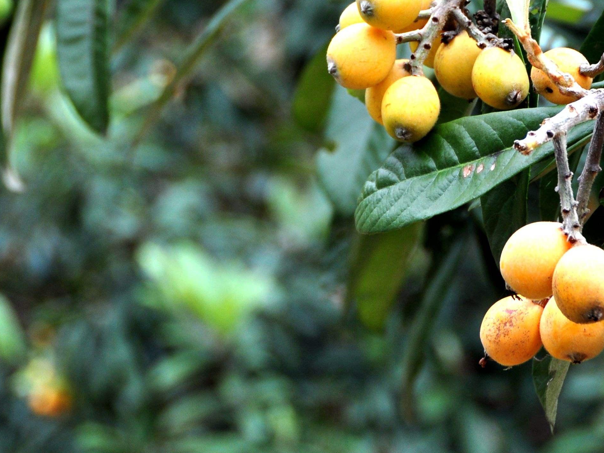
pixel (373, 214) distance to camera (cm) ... 62
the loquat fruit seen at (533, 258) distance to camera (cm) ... 55
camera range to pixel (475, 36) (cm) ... 61
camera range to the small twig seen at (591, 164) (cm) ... 56
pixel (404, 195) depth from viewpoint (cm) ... 62
